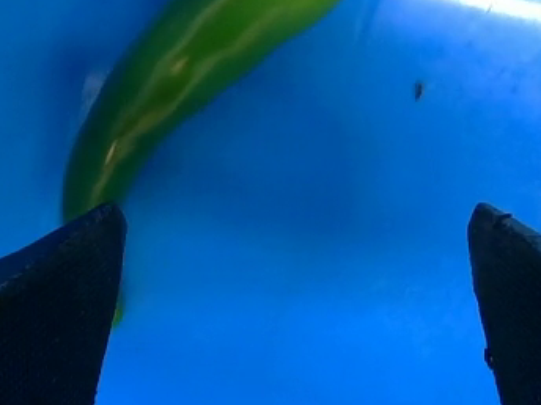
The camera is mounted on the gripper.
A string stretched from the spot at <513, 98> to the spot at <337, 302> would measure 9cm.
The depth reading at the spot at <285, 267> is 22cm.
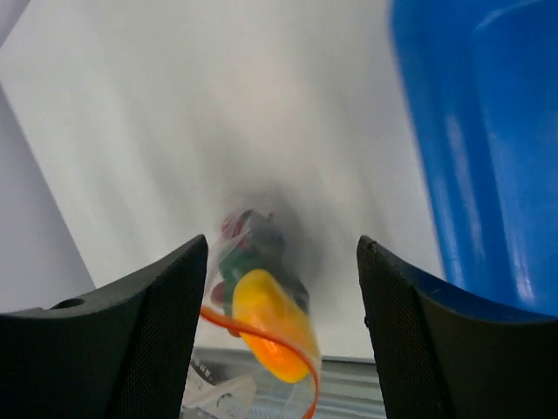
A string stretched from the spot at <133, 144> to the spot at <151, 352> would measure 56cm.
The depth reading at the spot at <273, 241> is 47cm.
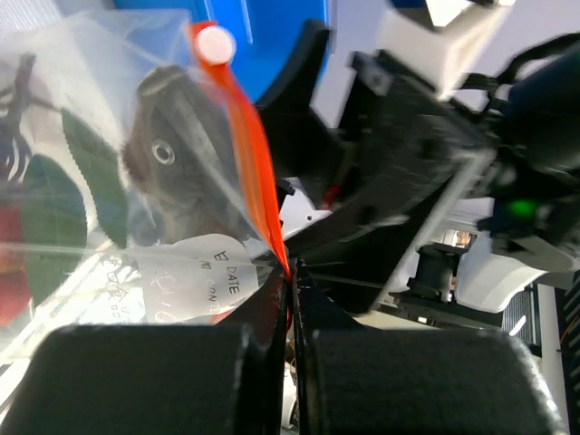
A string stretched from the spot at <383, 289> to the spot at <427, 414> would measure 15cm.
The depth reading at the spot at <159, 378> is 3cm.
